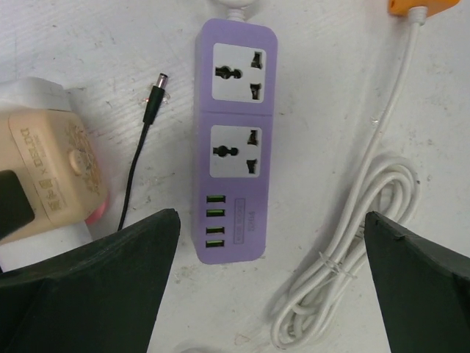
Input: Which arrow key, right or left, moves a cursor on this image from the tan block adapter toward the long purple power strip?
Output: right
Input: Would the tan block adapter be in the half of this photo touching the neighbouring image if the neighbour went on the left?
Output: yes
